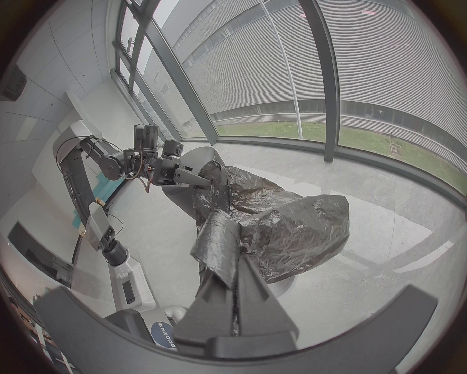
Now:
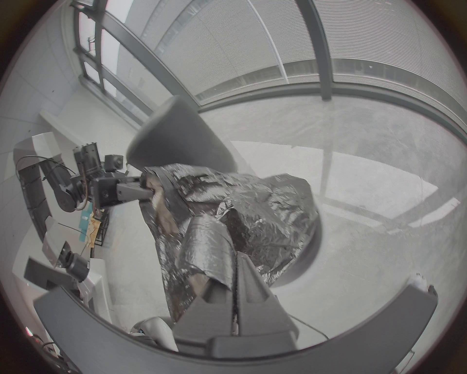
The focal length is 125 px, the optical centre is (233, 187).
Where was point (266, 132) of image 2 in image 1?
[274, 180]
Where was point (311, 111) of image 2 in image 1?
[312, 169]
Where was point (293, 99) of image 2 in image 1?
[300, 154]
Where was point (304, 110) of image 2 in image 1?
[307, 167]
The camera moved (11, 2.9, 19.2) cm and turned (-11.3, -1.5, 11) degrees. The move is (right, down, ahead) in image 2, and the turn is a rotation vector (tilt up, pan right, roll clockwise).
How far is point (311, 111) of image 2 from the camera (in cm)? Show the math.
In image 1: (312, 169)
Lens distortion: too large to triangulate
Depth by eye ≈ 57.3 cm
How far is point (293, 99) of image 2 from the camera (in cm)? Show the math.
In image 1: (300, 154)
Lens distortion: too large to triangulate
Depth by eye ≈ 69.8 cm
